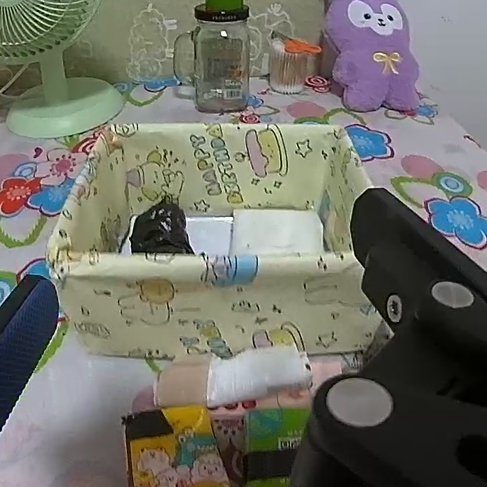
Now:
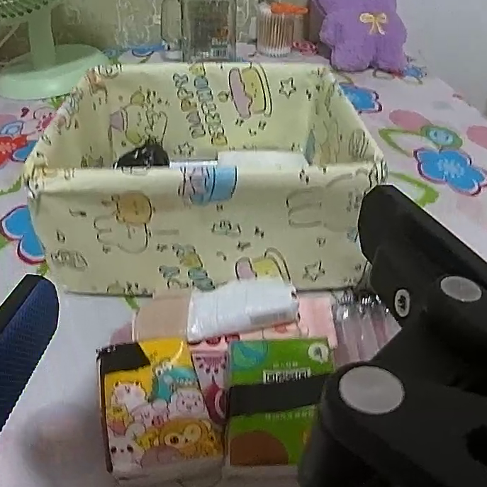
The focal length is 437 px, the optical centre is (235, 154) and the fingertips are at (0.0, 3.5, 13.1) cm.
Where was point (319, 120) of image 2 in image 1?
[334, 182]
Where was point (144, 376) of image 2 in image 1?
[167, 442]
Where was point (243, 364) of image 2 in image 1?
[259, 431]
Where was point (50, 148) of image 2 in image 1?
[72, 223]
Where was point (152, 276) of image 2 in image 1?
[172, 345]
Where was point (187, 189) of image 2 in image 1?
[209, 276]
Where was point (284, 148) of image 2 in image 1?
[299, 207]
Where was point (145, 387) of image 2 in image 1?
[169, 453]
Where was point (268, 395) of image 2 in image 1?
[282, 461]
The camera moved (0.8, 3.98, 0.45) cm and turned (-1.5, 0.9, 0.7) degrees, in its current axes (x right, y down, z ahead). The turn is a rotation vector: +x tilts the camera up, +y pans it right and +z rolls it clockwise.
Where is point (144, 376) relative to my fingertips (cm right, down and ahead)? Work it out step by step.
Same point in image 1: (167, 442)
Lens distortion: too large to triangulate
Estimated depth ≈ 19.4 cm
Right of the camera ≈ -4.5 cm
Down from the camera ≈ 11.0 cm
From the fingertips = (right, down, depth) − fingertips = (-4.5, 11.0, 19.4) − (0.0, 3.5, 13.1) = (-4.5, 7.5, 6.3) cm
Is that point where the fingertips would close? no
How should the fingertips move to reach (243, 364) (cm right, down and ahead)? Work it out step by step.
Same point in image 1: (259, 431)
Lens distortion: too large to triangulate
Estimated depth ≈ 20.2 cm
Right of the camera ≈ 0.4 cm
Down from the camera ≈ 10.5 cm
From the fingertips = (right, down, depth) − fingertips = (0.4, 10.5, 20.2) − (0.0, 3.5, 13.1) = (0.4, 7.0, 7.1) cm
Is that point where the fingertips would close? no
